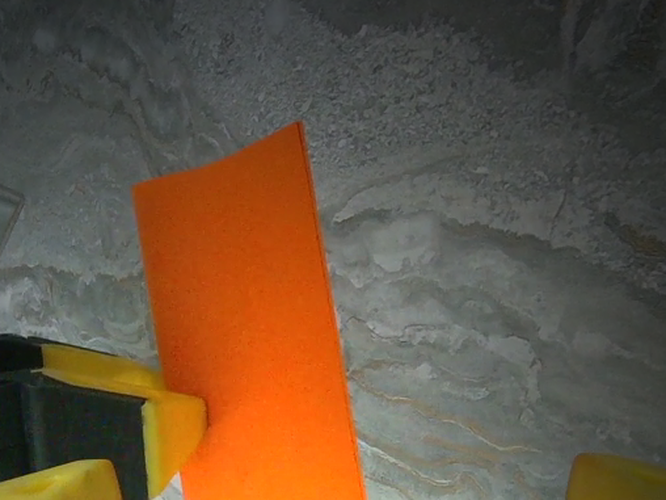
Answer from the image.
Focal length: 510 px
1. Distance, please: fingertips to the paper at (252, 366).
11.1 cm
